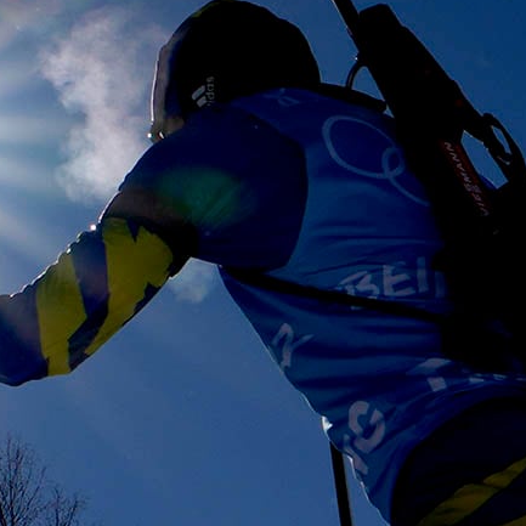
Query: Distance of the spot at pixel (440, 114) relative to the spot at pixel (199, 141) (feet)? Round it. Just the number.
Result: 1
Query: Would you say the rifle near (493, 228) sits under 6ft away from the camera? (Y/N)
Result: Y
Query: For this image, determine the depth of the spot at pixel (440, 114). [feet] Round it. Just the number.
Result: 5
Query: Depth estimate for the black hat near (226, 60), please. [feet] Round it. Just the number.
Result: 5
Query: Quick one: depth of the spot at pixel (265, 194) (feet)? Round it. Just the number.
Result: 4
